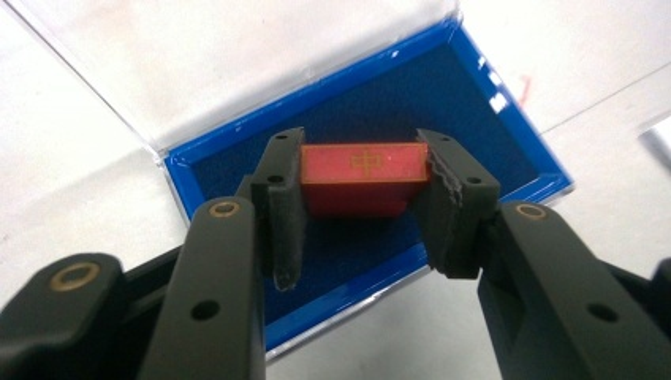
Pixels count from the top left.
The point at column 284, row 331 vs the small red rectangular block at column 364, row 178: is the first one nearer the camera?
no
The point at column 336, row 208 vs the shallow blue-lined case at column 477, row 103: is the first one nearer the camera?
yes
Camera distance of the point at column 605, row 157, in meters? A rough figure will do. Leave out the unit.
0.14
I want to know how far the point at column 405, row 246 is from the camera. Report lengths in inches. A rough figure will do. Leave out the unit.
5
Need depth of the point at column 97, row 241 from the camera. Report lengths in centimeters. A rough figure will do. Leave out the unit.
14
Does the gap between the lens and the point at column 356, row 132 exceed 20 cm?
no
